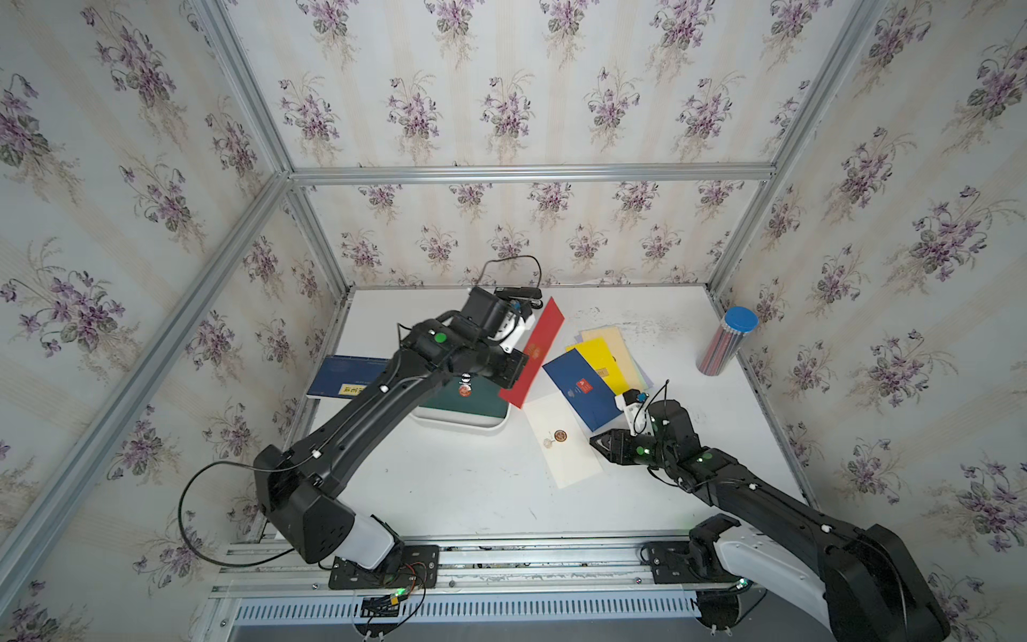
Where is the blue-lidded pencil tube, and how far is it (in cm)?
(718, 350), 95.3 cm
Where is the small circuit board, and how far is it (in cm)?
(379, 604), 71.7 cm
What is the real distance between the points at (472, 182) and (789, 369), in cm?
92.7
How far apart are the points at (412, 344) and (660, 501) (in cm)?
65.0
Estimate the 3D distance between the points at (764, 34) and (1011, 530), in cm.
91.9
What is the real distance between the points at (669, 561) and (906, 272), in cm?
67.4
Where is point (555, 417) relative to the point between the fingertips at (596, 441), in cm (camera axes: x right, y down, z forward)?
-7.8, -2.8, 10.1
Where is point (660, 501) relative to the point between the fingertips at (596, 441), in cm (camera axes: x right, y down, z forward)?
13.4, 12.0, -2.0
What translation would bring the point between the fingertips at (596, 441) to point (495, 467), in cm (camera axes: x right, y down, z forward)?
-22.1, 6.5, 2.2
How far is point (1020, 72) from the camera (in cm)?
53.4
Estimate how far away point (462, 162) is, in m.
0.977
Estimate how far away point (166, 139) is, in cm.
64.8
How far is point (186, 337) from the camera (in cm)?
63.6
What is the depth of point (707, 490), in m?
0.607
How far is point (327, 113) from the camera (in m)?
0.874
